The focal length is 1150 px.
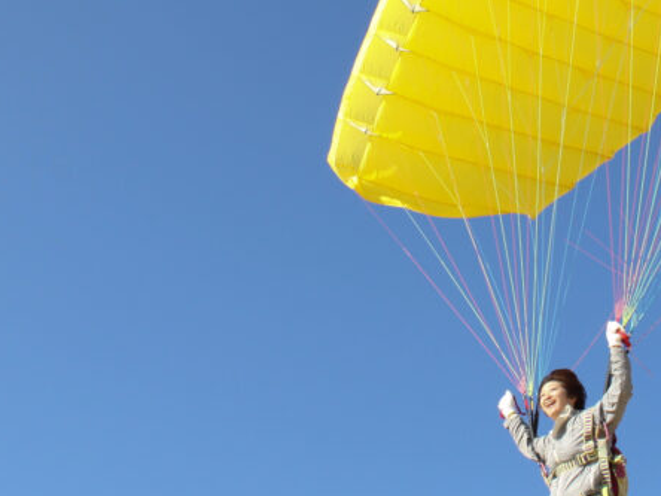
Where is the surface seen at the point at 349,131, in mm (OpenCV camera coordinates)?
(135, -847, 8477)

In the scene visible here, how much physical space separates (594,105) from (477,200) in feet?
3.91

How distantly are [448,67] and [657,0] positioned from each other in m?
1.75

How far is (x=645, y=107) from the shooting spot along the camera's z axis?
29.7 ft

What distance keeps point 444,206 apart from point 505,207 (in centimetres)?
48

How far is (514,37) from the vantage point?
26.9 ft

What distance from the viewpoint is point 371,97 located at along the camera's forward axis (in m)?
8.20

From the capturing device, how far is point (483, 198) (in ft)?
29.6

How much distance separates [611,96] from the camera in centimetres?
887

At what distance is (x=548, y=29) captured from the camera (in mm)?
8263

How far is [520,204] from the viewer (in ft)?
29.3

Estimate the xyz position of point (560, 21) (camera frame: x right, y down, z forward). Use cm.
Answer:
(167, -166, 829)

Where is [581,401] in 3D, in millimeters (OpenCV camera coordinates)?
(1552, 957, 7071)

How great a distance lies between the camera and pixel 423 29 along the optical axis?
7891 mm

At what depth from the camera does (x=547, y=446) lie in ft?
22.1

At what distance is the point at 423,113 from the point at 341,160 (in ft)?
2.34

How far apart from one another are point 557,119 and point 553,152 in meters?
0.35

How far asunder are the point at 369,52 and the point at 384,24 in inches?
9.0
